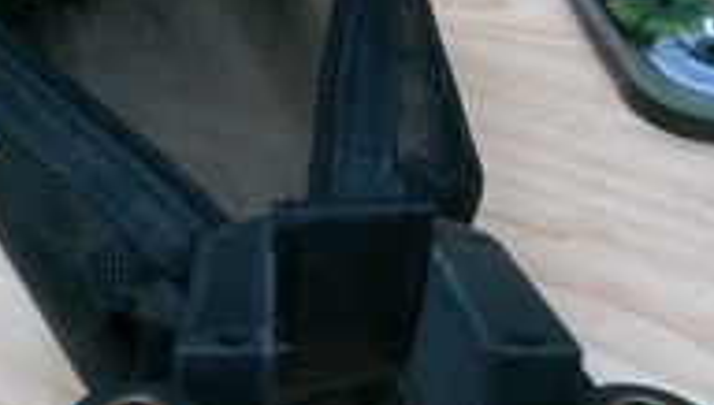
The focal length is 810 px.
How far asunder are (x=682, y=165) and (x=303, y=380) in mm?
156

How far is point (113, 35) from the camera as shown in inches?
9.75

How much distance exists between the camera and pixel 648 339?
0.599ft

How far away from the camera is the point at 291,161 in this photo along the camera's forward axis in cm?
21.6

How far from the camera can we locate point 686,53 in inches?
9.24

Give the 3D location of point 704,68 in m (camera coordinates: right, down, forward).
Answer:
(0.092, -0.035, 0.230)

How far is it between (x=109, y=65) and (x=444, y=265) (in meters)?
0.176

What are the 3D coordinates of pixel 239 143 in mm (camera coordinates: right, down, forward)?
(-33, -16, 222)

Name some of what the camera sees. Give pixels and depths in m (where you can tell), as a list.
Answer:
- black mesh pouch (202, 46)
- small green tape dispenser (682, 39): 0.238 m

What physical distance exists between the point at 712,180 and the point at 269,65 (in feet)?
0.403

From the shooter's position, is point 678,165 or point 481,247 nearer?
point 481,247

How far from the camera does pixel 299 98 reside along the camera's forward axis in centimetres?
23.0

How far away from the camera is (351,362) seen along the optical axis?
0.101m

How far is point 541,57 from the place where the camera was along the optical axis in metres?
0.256

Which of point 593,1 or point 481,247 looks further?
point 593,1

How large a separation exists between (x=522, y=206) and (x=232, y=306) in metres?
0.142

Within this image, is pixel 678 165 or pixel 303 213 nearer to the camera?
pixel 303 213

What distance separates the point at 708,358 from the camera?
180mm
